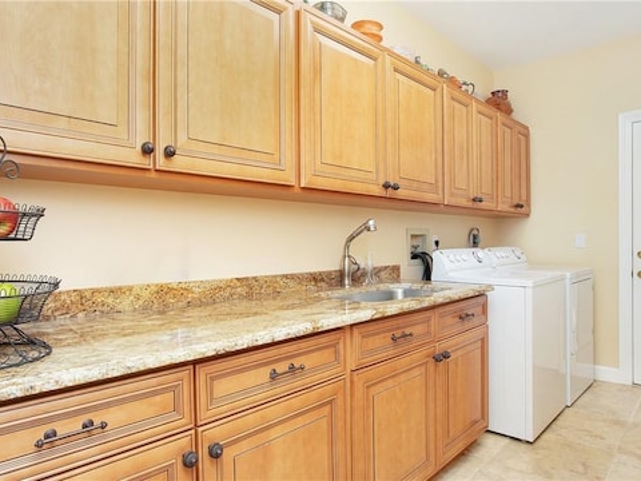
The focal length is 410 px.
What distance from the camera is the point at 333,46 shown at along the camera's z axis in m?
1.69

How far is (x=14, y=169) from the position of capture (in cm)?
107

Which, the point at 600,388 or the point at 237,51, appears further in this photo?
the point at 600,388

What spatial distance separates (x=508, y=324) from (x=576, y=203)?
1.71m

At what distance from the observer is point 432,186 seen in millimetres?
2240

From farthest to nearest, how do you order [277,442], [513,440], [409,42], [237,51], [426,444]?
[409,42] > [513,440] > [426,444] > [237,51] > [277,442]

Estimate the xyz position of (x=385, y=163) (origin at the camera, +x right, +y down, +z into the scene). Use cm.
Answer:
(30, -36, 193)

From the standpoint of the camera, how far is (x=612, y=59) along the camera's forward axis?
127 inches

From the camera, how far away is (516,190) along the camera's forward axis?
10.7 feet

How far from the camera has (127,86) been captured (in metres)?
1.15

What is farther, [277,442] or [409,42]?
[409,42]

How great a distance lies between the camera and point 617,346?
321 cm

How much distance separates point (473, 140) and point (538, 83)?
4.86 feet

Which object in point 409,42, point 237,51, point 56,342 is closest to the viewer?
point 56,342

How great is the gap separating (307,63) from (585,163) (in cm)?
281

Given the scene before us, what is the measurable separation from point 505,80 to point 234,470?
3870 millimetres

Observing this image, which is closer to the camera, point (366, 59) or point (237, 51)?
point (237, 51)

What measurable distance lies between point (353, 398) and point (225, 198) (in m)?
0.95

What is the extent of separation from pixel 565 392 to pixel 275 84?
2.64m

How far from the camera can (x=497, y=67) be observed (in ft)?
12.2

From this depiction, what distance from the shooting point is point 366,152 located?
6.01ft

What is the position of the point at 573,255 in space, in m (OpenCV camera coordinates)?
(2.09, 0.13, 3.41)

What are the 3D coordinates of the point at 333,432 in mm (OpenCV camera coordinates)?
(41, 615, 1331)
